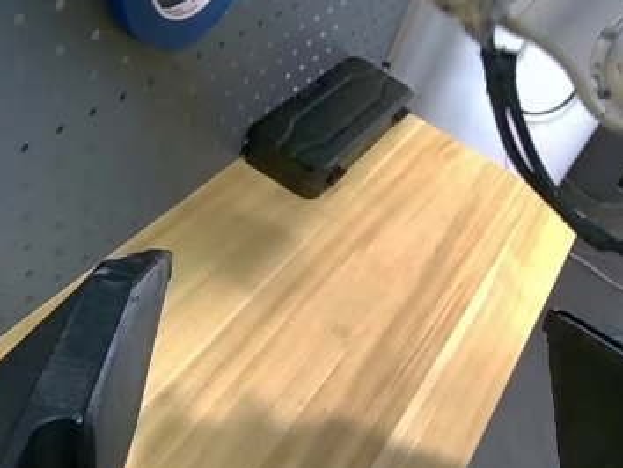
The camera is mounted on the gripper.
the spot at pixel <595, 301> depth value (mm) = 1657
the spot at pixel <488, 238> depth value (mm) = 634
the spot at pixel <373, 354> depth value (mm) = 507
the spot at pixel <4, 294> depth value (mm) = 401
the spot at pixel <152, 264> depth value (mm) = 113
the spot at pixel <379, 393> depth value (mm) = 483
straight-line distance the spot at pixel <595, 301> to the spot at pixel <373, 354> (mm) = 1316
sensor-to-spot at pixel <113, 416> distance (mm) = 90
